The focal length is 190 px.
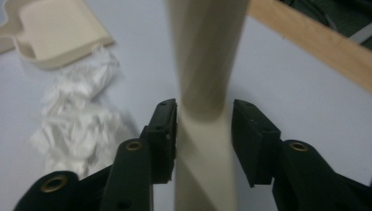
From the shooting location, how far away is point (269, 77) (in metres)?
0.221

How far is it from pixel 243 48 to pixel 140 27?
14.6 centimetres

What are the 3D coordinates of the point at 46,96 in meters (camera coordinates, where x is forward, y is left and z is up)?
(0.212, 0.156, 0.010)

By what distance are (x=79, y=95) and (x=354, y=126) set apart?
28.8cm

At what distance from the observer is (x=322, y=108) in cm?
19.8

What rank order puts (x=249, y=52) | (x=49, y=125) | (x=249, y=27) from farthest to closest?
(x=249, y=27) > (x=249, y=52) > (x=49, y=125)

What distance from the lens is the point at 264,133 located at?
70 mm

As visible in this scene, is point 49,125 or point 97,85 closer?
point 49,125

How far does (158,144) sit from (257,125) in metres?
0.040

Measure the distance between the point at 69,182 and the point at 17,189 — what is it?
162 millimetres

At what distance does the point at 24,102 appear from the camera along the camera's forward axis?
0.208m

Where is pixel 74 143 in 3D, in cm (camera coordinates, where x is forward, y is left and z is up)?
(17.5, 10.3, -3.6)

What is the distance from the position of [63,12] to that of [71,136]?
0.710 ft

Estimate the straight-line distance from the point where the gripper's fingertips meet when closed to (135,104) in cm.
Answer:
11.2

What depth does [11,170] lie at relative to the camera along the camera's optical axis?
170mm

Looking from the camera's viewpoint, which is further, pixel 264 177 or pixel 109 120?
pixel 109 120

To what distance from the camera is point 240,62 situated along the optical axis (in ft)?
0.765

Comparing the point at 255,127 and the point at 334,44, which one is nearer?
the point at 255,127

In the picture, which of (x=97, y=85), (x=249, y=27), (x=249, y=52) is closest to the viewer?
(x=97, y=85)

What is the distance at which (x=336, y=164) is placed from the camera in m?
0.168

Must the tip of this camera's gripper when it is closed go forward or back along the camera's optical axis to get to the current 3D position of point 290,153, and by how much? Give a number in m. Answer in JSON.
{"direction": "back", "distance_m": 0.051}

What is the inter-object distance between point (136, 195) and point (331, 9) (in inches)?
70.45

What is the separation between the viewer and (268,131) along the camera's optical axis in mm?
70

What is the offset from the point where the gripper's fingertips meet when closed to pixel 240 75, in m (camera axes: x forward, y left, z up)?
(0.110, -0.055, 0.041)

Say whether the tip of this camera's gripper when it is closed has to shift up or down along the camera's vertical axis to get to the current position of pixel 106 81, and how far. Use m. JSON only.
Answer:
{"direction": "up", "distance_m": 0.034}

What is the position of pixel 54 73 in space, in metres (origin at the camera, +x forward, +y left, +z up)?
(0.230, 0.159, 0.039)

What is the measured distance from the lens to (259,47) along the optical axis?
0.247 m
